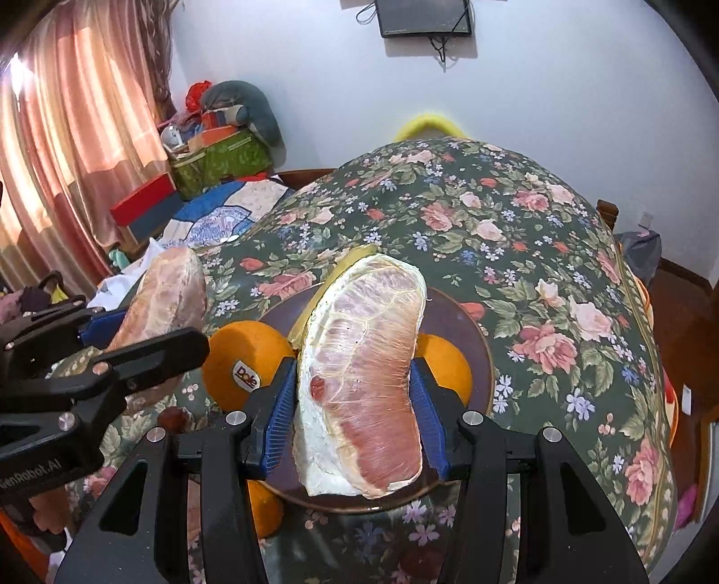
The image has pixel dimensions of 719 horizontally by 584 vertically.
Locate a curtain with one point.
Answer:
(68, 135)

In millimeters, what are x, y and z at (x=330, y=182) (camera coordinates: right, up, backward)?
(-41, 237, -536)

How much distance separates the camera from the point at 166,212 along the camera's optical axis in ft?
2.91

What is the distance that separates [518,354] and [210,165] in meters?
1.56

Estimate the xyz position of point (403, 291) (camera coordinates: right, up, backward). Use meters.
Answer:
(0.024, 0.003, -0.128)

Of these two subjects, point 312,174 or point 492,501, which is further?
point 312,174

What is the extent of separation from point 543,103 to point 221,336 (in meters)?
1.38

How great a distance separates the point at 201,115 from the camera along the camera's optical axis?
1.25 metres

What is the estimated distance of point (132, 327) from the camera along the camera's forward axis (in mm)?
98

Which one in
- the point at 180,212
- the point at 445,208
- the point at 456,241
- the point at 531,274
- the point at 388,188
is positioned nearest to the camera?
the point at 531,274

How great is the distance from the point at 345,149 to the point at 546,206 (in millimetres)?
1270

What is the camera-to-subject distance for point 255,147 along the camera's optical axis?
4.609ft

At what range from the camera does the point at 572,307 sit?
0.690ft

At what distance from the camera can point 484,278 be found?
0.26m

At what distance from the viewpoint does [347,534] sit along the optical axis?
0.11 m

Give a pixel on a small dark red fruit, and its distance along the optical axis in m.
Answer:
[173,418], 0.170 m

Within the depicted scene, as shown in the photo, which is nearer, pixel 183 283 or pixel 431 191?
pixel 183 283

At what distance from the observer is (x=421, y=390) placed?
0.09 m

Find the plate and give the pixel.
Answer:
[483, 355]

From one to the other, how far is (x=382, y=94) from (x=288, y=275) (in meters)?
1.23
